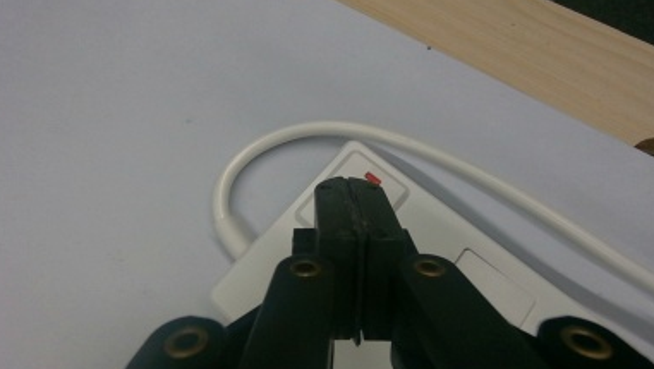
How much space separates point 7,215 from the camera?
0.165 m

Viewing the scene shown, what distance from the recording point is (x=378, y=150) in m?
0.175

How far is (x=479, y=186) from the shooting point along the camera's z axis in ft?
0.552

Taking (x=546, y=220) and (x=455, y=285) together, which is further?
(x=546, y=220)

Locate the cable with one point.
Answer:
(292,133)

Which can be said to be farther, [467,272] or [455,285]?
[467,272]

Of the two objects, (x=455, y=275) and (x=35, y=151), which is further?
(x=35, y=151)

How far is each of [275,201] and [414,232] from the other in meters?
0.065

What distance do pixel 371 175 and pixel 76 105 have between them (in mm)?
158

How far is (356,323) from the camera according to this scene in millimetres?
81

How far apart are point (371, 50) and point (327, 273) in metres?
0.163

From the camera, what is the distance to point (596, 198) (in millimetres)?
174

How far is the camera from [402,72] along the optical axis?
0.652ft

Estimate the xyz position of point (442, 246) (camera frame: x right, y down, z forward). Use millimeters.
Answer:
(42, 23, 138)

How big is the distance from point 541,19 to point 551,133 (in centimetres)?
9.6

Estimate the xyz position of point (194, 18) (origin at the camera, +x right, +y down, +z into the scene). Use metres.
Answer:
(-0.076, -0.095, 0.211)

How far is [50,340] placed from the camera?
0.146 meters

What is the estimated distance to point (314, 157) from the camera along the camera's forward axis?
0.179 metres
